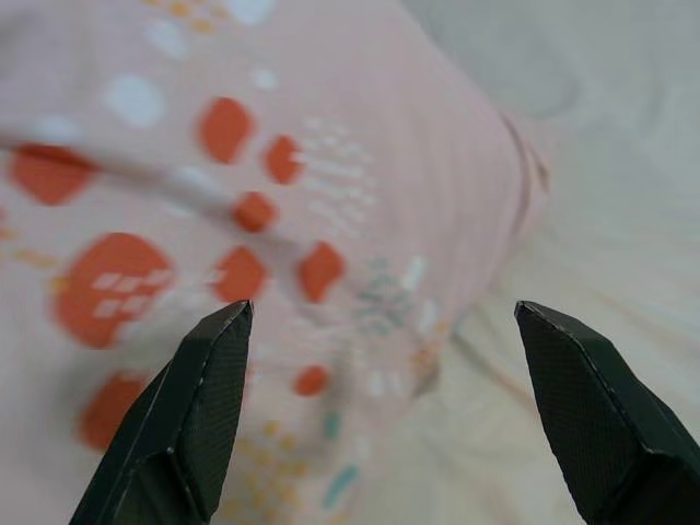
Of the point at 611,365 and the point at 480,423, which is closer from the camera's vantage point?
the point at 611,365

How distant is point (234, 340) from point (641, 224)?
17.80 inches

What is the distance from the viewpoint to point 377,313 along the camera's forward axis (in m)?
0.239

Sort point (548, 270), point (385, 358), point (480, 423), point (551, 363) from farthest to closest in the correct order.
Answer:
point (548, 270) → point (480, 423) → point (385, 358) → point (551, 363)

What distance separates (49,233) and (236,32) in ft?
0.343

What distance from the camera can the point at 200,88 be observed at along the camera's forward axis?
0.539 ft

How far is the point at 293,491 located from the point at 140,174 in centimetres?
14.1

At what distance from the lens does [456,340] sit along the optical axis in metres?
0.375

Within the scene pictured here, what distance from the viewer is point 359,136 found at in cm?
21.7

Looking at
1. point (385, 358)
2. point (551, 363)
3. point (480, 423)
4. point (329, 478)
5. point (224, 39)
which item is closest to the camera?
point (551, 363)

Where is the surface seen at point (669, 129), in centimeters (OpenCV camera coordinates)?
(35.7, -14.3, 49.1)

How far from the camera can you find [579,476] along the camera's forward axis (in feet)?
0.275

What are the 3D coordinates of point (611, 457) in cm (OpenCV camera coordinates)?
(4.4, 3.4, 7.4)

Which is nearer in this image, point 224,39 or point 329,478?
point 224,39

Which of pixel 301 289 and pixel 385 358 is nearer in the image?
pixel 301 289

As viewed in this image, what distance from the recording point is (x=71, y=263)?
13.8 centimetres

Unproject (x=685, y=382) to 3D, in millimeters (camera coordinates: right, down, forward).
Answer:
(264, 98, 347)

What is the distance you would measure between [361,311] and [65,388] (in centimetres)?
13.4

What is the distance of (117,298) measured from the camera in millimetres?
144

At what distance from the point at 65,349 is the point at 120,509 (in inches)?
3.51

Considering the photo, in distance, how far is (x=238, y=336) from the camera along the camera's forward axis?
10.3 cm

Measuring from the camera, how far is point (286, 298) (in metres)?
0.194

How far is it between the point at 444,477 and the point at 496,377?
0.287ft
